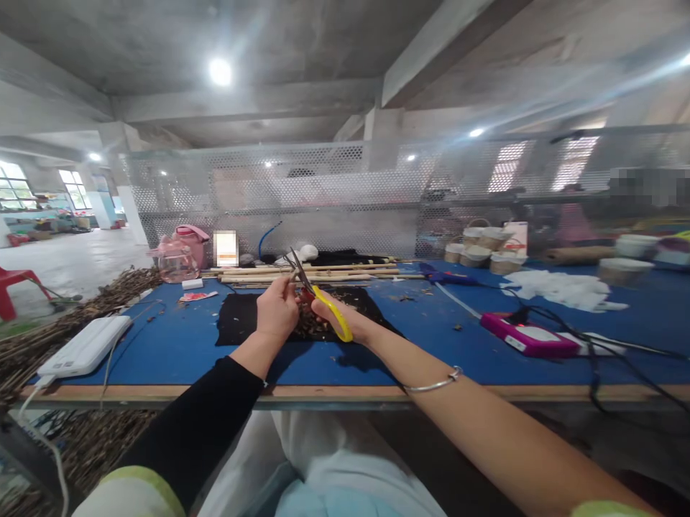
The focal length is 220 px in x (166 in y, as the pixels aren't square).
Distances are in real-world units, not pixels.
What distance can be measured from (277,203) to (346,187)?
23.4 cm

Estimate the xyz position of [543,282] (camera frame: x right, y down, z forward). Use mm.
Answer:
(437, 75, 703)

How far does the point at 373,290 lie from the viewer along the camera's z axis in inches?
24.56

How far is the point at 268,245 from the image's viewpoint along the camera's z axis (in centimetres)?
75.9

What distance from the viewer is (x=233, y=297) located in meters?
0.506

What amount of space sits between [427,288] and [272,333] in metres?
0.464

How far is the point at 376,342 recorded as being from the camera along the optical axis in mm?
321

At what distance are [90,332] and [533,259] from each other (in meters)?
1.333

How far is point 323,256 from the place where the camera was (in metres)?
0.795

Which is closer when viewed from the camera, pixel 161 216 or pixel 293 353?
pixel 293 353

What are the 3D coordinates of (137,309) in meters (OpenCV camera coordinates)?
(-0.463, 0.159, 0.398)

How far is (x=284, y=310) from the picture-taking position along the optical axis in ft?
1.058

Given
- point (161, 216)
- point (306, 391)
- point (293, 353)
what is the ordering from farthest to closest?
point (161, 216), point (293, 353), point (306, 391)

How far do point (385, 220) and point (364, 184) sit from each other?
7.95 inches

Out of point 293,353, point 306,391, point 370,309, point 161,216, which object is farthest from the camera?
point 161,216

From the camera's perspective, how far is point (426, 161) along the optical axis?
7171 millimetres

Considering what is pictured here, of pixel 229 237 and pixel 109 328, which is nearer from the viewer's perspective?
pixel 109 328

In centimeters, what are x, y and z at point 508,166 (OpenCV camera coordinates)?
(479.3, -382.4, 901.4)

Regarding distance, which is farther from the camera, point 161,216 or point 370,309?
point 161,216

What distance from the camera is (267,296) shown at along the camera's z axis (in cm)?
32.8

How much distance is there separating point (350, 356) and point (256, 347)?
0.504 feet

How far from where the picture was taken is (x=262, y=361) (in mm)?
270

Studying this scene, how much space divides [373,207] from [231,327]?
2.171 feet
